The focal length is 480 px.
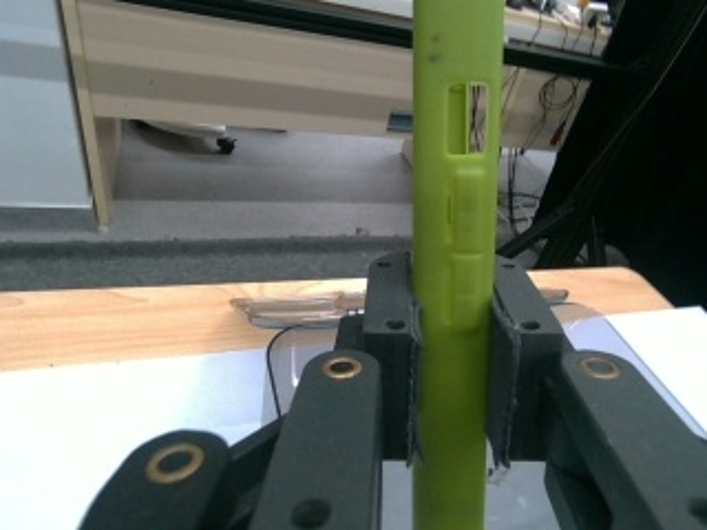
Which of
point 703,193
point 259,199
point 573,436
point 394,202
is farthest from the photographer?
point 394,202

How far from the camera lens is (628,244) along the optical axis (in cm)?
151.8

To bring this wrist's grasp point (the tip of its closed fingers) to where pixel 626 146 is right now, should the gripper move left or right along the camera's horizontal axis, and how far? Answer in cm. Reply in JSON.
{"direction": "right", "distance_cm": 75.2}

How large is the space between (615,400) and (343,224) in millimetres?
1592

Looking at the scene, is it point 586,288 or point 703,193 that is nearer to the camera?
point 586,288

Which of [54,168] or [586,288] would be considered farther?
[54,168]

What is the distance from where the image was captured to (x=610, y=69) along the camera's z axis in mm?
1126

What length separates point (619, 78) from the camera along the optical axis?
3.778 ft

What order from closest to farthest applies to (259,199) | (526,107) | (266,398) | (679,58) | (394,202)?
(266,398) → (679,58) → (526,107) → (259,199) → (394,202)

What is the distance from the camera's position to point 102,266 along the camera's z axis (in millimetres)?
1299

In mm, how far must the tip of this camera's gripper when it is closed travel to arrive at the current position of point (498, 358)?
31

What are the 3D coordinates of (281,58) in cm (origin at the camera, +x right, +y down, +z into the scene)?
(-18.0, -52.7, 123.9)

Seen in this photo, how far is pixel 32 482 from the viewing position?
0.892 feet

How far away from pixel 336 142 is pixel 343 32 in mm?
1200

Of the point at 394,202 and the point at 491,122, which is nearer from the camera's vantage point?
the point at 491,122

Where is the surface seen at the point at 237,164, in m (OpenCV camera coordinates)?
(-0.424, -0.372, 1.816)

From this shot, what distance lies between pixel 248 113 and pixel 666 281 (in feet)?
4.347

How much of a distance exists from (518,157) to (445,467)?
93.57 inches

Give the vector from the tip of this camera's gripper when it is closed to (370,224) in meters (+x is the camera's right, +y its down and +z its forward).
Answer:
(0.042, -0.150, 1.563)

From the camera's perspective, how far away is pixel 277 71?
1262 mm

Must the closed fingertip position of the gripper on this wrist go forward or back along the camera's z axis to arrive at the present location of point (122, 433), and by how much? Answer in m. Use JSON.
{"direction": "forward", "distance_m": 0.188}

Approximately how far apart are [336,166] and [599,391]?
193.7 centimetres

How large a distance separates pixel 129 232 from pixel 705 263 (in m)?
1.633

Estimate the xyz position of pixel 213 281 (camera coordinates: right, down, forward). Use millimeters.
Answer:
(-372, 44, 1320)

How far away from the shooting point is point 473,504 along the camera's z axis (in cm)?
9.5

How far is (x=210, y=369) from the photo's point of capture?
13.67 inches

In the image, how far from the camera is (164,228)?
145.4 centimetres
